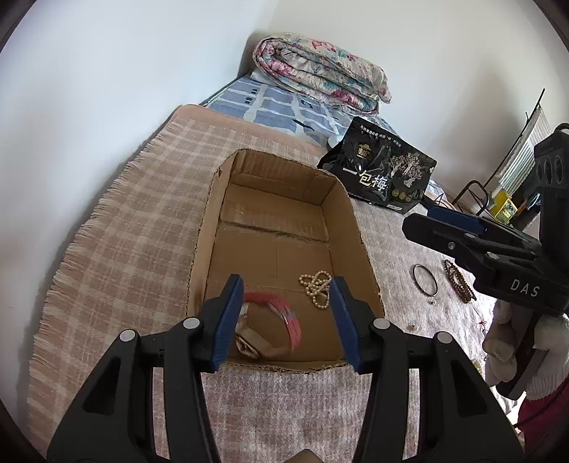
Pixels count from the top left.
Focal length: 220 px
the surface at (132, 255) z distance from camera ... 20.0 centimetres.
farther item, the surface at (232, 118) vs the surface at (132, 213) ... The surface at (232, 118).
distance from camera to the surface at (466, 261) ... 9.6 centimetres.
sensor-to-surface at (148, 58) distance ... 21.0 centimetres.
